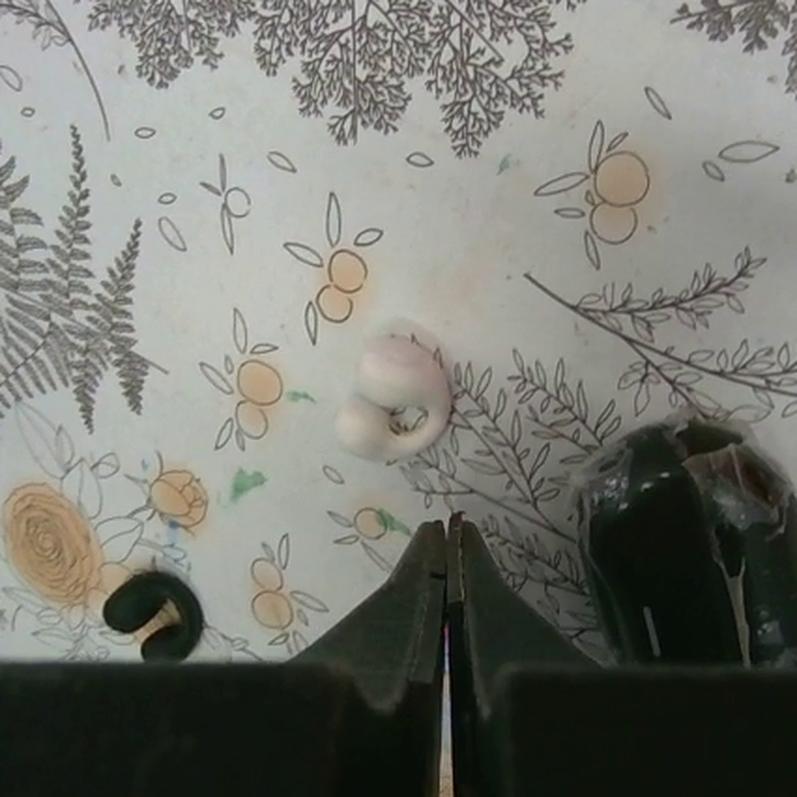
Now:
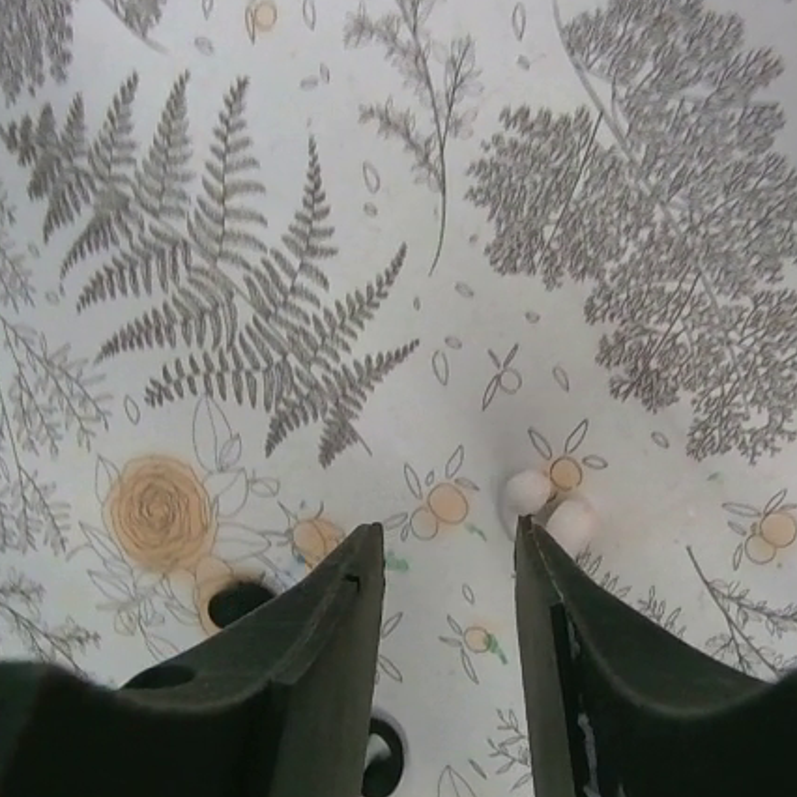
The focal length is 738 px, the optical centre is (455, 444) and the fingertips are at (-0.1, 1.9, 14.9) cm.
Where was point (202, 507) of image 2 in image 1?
[74, 518]
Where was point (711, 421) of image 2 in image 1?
[462, 95]
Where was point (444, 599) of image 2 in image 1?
[315, 495]
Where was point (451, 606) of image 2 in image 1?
[325, 498]
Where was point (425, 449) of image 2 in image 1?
[208, 335]
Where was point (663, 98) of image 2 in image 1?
out of view
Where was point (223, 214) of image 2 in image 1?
out of view
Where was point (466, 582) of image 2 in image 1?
[324, 463]
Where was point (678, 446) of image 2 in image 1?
[442, 153]
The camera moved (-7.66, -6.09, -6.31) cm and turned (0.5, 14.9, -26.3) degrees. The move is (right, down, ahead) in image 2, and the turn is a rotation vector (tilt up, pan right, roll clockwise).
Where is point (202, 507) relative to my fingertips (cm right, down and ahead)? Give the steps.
In image 1: (74, 518)
Lens distortion: small
With the camera's turn undone = (74, 518) rotated by (-0.5, -14.9, 26.3) degrees = (-200, 279)
Shift in x = -200 - 202 = -402 px
Pixels from centre = -200 - 455 = -655 px
Depth = (focal length · move right - pixels from centre · move ahead) / shift = (738 · (-7.66) - (-655) · (-6.31)) / (-402) = (-5653.08 - 4133.05) / (-402) = -9786.13 / (-402) = 24.3 cm
Right of the camera = (x - centre x) · depth / focal length = (202 - 455) · 24.3 / 738 = -8.3 cm
Down from the camera = (y - centre y) · depth / focal length = (507 - 444) · 24.3 / 738 = 2.1 cm
Offset = (right, down, depth) - fingertips = (-8.3, 2.1, 24.3) - (-0.1, 1.9, 14.9) = (-8.2, 0.2, 9.4) cm
Would the fingertips close on that exact spot? no
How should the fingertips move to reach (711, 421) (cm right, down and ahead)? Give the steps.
In image 1: (462, 95)
Lens distortion: small
With the camera's turn undone = (462, 95) rotated by (-0.5, -14.9, 26.3) degrees = (429, 97)
Shift in y = 97 - 421 = -324 px
Pixels from centre = 97 - 444 = -347 px
Depth = (focal length · move down - pixels from centre · move ahead) / shift = (738 · (-6.09) - (-347) · (-6.31)) / (-324) = (-4494.42 - 2189.57) / (-324) = -6683.99 / (-324) = 20.6 cm
Right of the camera = (x - centre x) · depth / focal length = (711 - 455) · 20.6 / 738 = 7.1 cm
Down from the camera = (y - centre y) · depth / focal length = (421 - 444) · 20.6 / 738 = -0.6 cm
Offset = (right, down, depth) - fingertips = (7.1, -0.6, 20.6) - (-0.1, 1.9, 14.9) = (7.2, -2.5, 5.7) cm
Would the fingertips close on that exact spot? no
